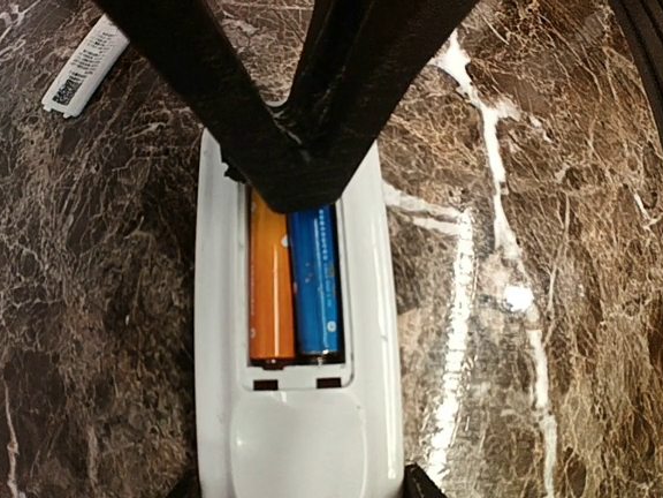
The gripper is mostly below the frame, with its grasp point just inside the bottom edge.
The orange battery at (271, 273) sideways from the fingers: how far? 0.8 centimetres left.
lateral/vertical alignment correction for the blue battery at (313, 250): 0.2 centimetres right, then 5.6 centimetres up.
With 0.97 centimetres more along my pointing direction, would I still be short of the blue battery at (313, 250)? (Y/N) Y.
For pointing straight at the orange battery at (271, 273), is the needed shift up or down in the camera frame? Up.
